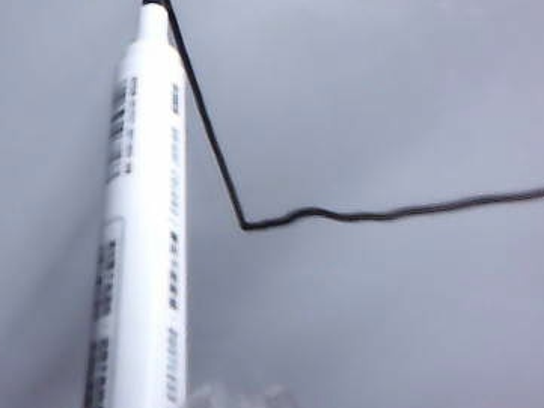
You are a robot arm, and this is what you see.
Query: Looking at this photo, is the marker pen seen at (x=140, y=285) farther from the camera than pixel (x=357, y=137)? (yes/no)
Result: No.
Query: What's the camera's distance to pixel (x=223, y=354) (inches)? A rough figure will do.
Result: I'd say 9 in.
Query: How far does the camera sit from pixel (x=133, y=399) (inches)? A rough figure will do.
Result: That's 4 in.
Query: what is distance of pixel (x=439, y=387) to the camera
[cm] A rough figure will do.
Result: Its depth is about 20 cm.
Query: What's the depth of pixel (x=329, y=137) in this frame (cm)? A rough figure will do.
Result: The depth is 17 cm.
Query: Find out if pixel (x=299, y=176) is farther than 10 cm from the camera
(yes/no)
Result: Yes.
